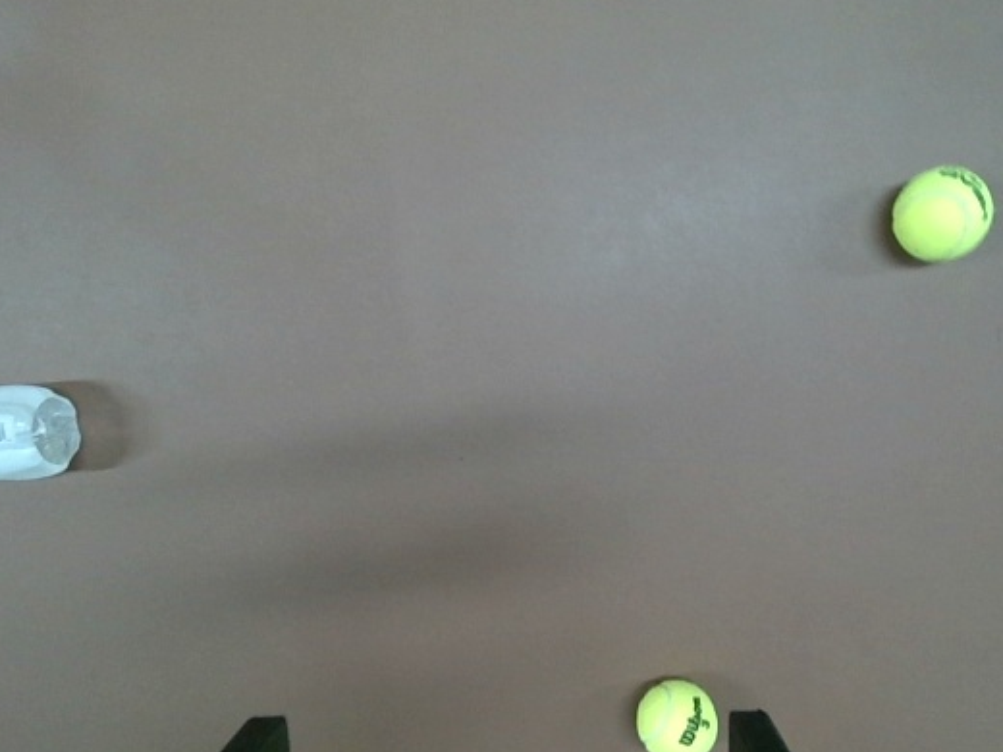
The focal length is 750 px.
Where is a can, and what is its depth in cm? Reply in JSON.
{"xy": [6, 436], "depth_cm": 57.0}
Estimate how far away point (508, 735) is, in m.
0.679
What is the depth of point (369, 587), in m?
0.653
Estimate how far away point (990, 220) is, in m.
0.534
